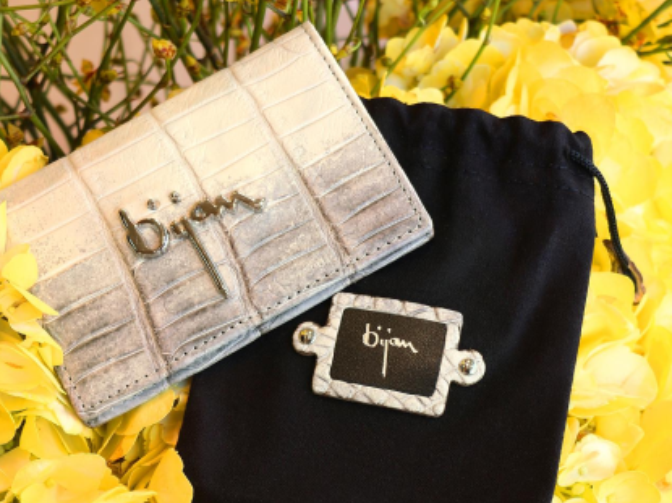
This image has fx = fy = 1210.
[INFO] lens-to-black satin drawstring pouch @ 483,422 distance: 33.4 cm
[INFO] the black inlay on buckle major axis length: 3.0 cm
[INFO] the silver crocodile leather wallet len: 11.2 cm
